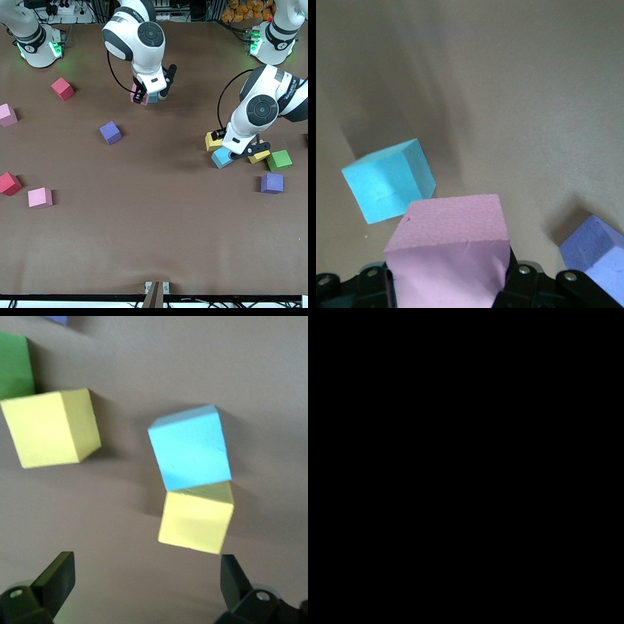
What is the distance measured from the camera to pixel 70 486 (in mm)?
314

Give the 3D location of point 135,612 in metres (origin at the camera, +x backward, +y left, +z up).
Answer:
(-0.377, 0.029, -0.217)

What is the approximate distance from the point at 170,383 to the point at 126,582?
276 millimetres

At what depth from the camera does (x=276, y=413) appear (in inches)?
9.51

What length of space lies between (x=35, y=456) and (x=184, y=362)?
0.168m

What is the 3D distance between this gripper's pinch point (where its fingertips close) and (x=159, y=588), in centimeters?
21.5

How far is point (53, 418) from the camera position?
0.723ft

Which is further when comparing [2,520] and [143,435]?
[2,520]

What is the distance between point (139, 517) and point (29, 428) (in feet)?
0.525

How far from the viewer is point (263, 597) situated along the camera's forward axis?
10.1 cm

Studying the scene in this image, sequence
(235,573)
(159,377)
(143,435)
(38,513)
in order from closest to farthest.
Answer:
(235,573) → (159,377) → (143,435) → (38,513)

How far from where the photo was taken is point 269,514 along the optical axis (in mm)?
282

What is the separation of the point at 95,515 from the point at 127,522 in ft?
0.140

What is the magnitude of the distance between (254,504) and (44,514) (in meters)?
0.269

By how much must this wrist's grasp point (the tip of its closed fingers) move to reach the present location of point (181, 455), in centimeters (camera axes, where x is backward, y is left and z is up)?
(-4.8, -2.7, 7.7)

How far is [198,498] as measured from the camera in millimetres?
228

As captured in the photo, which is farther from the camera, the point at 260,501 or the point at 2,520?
the point at 2,520

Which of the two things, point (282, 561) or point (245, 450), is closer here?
point (245, 450)

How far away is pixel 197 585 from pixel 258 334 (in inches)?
12.06

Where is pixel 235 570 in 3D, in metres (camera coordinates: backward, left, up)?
(-0.126, -0.042, -0.052)

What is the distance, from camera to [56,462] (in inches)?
9.25

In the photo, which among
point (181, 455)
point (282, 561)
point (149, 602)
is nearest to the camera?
point (181, 455)

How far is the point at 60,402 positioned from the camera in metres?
0.214

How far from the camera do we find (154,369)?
247 mm

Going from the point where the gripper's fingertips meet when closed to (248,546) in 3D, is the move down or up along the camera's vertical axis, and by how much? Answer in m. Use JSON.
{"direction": "down", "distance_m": 0.031}

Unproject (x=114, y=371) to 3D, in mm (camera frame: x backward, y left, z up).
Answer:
(-254, 40, 100)

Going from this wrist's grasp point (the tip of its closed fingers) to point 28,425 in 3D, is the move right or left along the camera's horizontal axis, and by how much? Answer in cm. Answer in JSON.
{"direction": "left", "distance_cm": 10.9}
